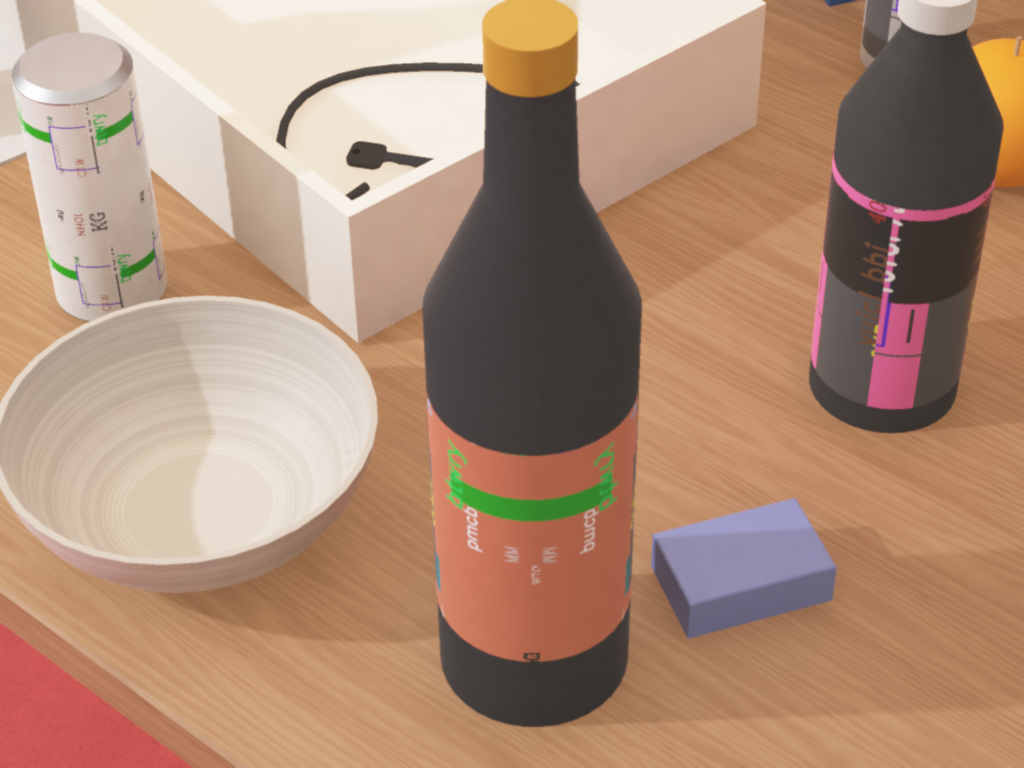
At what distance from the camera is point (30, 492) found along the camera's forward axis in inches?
35.53

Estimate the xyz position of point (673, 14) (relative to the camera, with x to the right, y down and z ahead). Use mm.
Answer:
(84, -193, 1129)

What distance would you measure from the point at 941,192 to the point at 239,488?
323 mm

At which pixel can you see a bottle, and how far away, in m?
(532,402), 0.727 m

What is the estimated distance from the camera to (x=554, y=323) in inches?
28.12

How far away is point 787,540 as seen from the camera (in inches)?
34.99

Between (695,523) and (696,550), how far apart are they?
1.5 centimetres

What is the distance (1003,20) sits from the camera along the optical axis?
1202 millimetres

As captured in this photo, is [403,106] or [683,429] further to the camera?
[403,106]

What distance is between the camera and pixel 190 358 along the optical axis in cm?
96.3

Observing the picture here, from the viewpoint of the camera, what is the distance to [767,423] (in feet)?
3.18

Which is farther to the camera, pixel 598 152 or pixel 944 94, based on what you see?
pixel 598 152

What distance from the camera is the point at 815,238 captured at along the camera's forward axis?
1.06m

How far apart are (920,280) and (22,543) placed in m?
0.40

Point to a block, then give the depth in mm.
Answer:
(742, 567), 878 mm

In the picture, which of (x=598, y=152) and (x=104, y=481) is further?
(x=598, y=152)

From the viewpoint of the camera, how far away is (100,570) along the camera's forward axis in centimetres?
85.1

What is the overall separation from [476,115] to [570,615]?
401mm

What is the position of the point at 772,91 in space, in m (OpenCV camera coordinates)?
(0.139, -0.156, 1.155)
